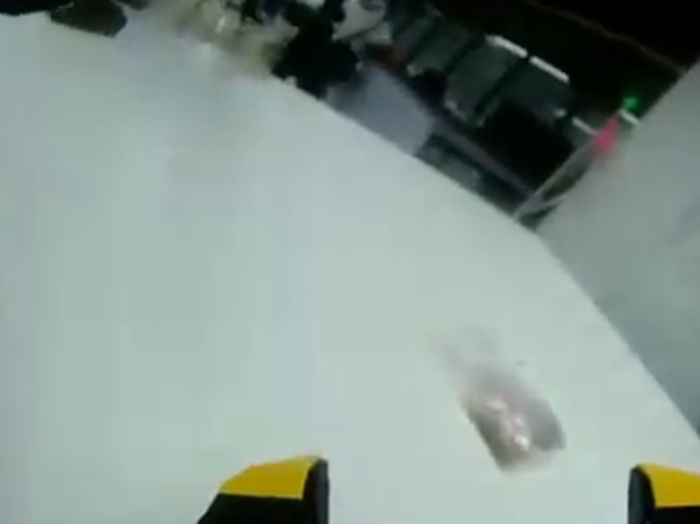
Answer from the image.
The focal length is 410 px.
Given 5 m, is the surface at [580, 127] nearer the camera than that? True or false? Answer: true
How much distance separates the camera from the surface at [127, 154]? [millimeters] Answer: 251 mm
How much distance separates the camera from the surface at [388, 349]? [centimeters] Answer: 27 cm
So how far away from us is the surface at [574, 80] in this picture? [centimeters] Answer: 314 cm
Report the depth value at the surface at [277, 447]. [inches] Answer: 7 in
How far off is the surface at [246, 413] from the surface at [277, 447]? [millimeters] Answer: 20 mm
